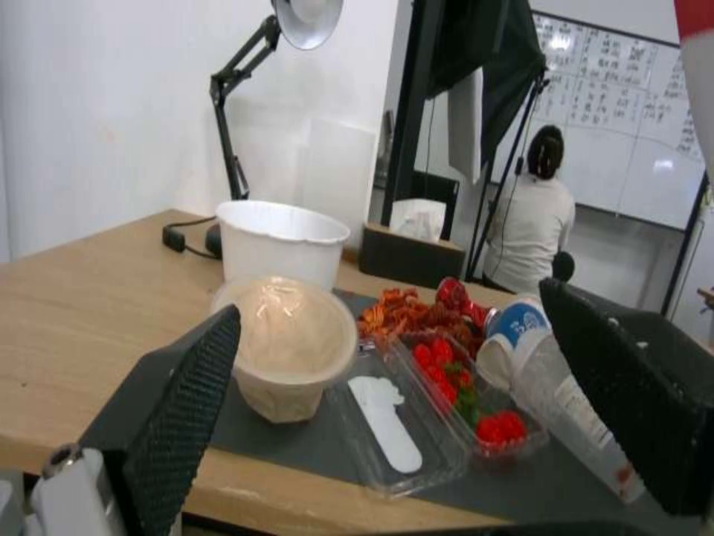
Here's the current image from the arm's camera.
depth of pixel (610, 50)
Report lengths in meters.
Roughly 2.361 meters.
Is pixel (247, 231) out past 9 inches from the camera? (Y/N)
Y
